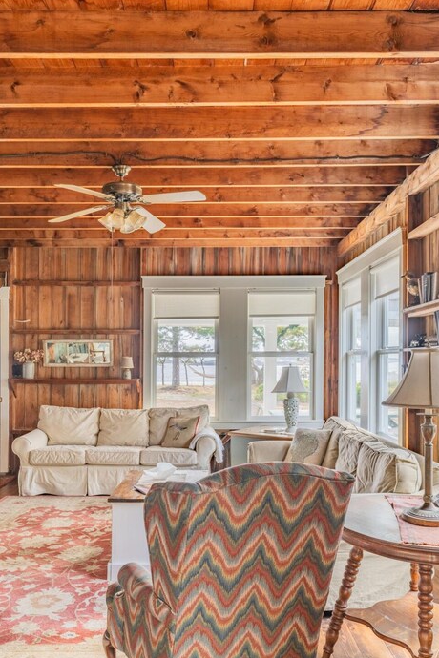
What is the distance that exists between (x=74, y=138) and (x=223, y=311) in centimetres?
389

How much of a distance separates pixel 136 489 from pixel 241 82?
2.61 metres

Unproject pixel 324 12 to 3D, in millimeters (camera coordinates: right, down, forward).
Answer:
(503, -1522, 2797)

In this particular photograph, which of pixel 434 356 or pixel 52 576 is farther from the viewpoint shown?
pixel 52 576

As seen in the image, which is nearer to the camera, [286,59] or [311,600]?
[311,600]

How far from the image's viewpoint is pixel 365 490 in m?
3.88

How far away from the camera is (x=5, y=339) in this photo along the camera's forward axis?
24.9 feet

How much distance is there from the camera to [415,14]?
2802 millimetres

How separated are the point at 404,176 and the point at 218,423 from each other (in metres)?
3.97

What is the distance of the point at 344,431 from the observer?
190 inches

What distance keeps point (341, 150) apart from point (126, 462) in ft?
12.6

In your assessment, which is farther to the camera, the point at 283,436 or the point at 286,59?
the point at 283,436

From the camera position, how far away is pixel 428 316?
4.38 metres

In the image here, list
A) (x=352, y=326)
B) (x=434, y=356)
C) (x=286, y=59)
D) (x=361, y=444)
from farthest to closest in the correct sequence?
(x=352, y=326), (x=361, y=444), (x=286, y=59), (x=434, y=356)

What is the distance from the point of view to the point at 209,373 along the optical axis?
25.1 ft

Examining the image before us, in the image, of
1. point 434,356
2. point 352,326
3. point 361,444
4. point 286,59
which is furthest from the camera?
point 352,326

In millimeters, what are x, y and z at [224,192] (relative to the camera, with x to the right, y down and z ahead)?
(48, -1242, 5331)

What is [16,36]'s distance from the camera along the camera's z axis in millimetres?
2814

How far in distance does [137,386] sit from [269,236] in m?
2.51

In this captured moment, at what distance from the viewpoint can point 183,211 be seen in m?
5.72

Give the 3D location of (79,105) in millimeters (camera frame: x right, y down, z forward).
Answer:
(-813, -1302, 3417)

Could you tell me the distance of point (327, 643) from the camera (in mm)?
2682

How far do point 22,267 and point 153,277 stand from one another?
1708 millimetres
